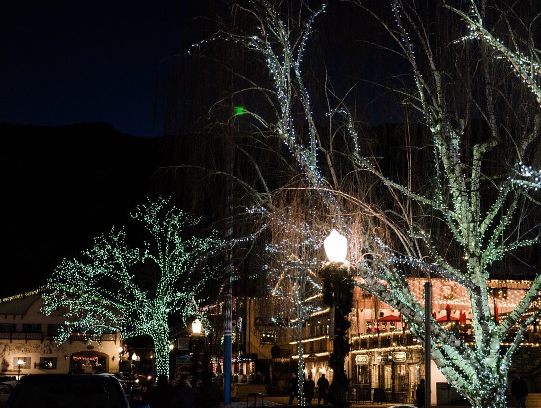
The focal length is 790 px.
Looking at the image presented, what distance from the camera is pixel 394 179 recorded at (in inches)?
735

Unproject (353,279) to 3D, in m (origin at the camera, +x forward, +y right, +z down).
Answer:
(13.27, 1.39, 1.27)

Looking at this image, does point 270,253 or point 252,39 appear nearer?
point 252,39

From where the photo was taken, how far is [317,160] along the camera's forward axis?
19.4 m

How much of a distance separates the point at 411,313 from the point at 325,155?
3904 mm

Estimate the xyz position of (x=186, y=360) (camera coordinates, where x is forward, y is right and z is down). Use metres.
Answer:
(38.62, -4.06, 7.59)

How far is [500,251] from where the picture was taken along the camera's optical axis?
55.2ft

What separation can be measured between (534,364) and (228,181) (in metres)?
30.1

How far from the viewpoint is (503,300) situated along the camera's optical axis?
134 feet

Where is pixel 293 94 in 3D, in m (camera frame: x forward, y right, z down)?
(16.68, 0.49, -2.33)

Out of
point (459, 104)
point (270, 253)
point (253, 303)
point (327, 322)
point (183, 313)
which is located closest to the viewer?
point (459, 104)

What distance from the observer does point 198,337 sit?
48.1 metres

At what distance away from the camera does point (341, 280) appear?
12.5 metres

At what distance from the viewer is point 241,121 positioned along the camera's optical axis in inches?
689

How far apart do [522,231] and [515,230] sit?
515cm

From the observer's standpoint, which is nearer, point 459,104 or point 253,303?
point 459,104

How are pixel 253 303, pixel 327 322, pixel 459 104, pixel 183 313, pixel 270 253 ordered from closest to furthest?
pixel 459 104
pixel 270 253
pixel 183 313
pixel 327 322
pixel 253 303

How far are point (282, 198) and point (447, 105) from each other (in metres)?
3.93

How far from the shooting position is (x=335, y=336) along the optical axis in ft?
41.1

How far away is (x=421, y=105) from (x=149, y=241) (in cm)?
3487

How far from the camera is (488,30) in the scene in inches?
561

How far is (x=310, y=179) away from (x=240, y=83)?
9.07ft
